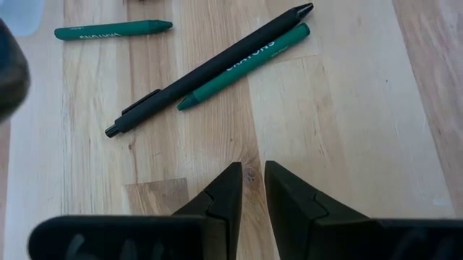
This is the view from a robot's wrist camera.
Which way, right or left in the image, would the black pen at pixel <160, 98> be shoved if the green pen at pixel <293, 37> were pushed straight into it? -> left
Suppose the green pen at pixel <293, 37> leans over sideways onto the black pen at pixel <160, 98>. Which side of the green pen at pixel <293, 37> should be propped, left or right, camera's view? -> left
